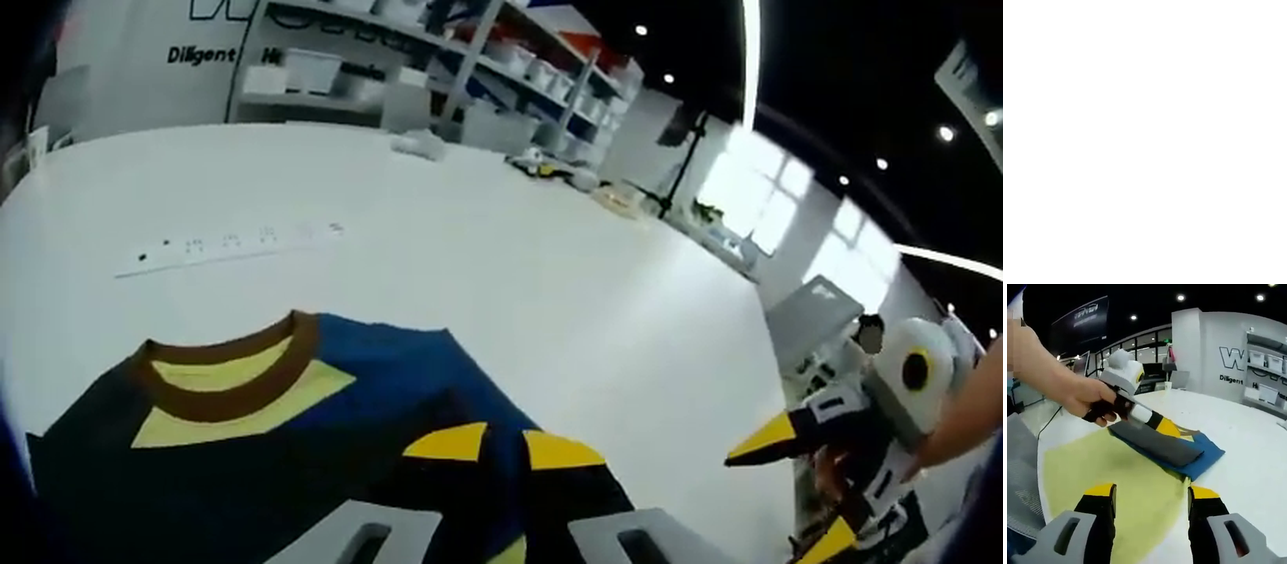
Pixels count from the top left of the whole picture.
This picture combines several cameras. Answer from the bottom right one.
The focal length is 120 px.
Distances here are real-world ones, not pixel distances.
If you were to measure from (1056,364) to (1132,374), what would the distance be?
14.6 cm

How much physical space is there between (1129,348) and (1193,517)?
5.49 metres

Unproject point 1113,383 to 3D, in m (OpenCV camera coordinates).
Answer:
(-0.056, -0.070, 0.198)

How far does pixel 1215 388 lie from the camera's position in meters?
2.31

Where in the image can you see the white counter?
[1260, 476]

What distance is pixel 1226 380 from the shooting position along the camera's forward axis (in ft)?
6.80

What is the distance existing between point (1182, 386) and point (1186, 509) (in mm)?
2481

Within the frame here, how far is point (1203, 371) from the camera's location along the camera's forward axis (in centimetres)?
234.8

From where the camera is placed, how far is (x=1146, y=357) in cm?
401.6

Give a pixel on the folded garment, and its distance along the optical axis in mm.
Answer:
(1172,447), 304 mm

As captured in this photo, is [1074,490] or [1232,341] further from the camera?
[1232,341]

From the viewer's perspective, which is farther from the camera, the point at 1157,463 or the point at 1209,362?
the point at 1209,362

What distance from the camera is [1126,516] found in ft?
0.48

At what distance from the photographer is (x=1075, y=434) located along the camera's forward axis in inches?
15.31

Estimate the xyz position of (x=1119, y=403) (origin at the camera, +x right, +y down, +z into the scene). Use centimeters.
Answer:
(-4.5, -3.4, 20.1)

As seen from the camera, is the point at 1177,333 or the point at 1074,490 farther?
the point at 1177,333

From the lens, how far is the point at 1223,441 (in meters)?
0.33

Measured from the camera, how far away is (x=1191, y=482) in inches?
7.78

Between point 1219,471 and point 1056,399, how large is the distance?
35.7 centimetres
